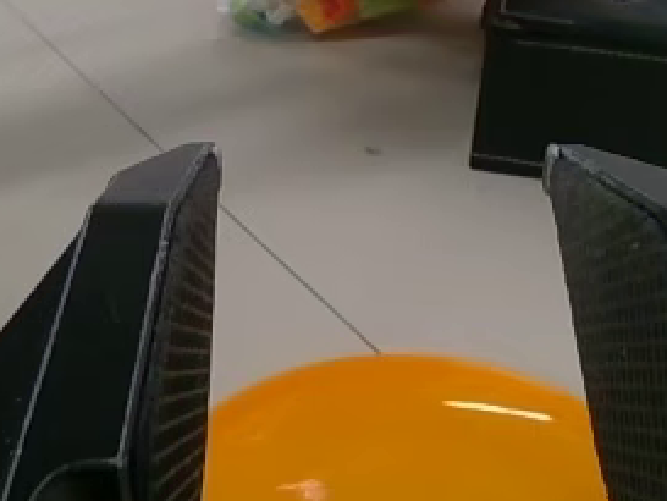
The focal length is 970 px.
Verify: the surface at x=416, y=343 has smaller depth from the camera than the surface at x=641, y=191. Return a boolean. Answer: False
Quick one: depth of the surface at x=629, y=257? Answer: 3.3 inches
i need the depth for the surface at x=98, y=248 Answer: 2.9 inches
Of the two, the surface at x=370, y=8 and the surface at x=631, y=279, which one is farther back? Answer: The surface at x=370, y=8
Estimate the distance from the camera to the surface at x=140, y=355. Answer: 2.6 inches
